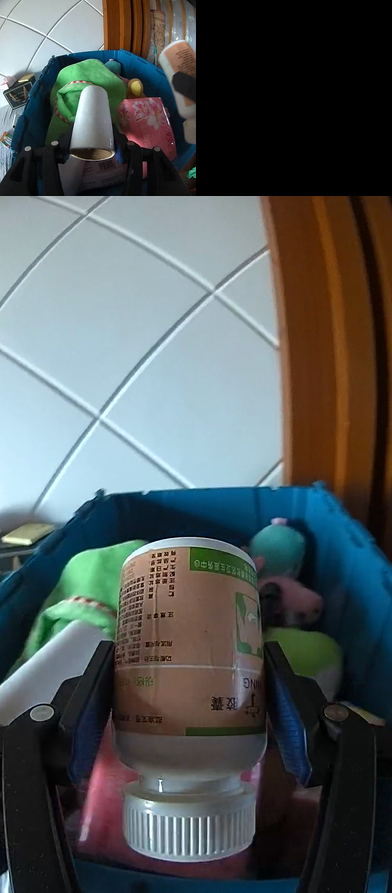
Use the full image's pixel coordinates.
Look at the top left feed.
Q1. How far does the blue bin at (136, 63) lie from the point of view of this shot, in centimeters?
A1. Looks like 37.4 cm.

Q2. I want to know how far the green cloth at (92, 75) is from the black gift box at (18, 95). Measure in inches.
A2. Estimated: 25.1 in.

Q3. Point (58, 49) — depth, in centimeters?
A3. It's about 58.3 cm away.

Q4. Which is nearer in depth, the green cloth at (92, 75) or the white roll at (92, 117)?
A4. The white roll is nearer.

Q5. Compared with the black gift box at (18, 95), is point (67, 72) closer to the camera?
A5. yes

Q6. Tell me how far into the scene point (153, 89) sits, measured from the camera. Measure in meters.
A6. Somewhere near 0.307 m.

